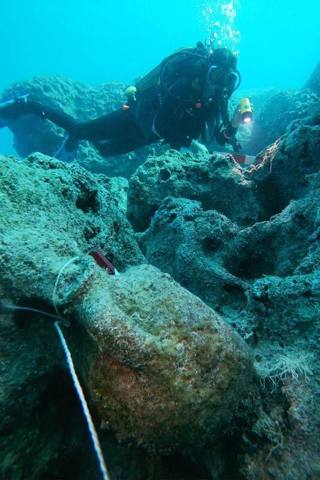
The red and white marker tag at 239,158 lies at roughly 125.6 centimetres from the camera.
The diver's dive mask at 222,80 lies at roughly 141.7 centimetres from the camera.
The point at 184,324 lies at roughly 40.0 centimetres from the camera.
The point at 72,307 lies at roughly 41.4 centimetres from the camera.
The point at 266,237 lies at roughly 73.4 centimetres from the camera.
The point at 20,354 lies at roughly 43.1 centimetres from the camera.
